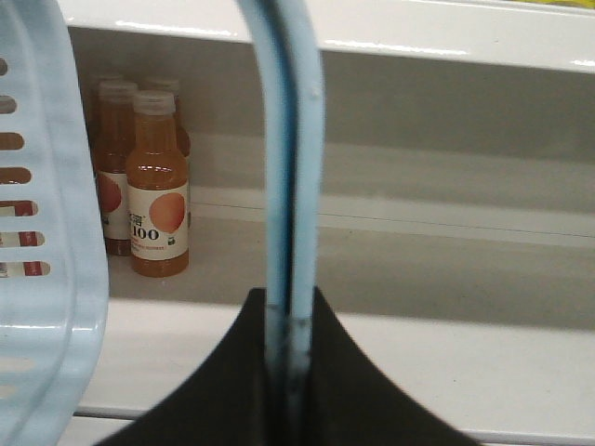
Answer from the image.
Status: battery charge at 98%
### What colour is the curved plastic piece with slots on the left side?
Light blue

### Can you tell if the spot at (56, 278) is closer to the camera than the spot at (407, 110)? True or false?
True.

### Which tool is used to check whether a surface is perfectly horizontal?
A spirit level

### What's the range from the camera to the spot at (434, 268)? Give it in m.
0.562m.

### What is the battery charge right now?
The battery charge is at 98%.

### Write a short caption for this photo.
Juice-like bottles stand on a nearly bare shelf behind light blue plastic parts.

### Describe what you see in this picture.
A few bottles of orange-brown liquid stand at the left of a mostly empty pale shelf. A light blue slotted plastic piece covers part of the left side, and a blue strip runs down the middle in front of the shelf. A dark, blurry shape sits at the bottom centre.

### Guess how far the spot at (563, 176) is from the lens. Give it in m.
0.626m.

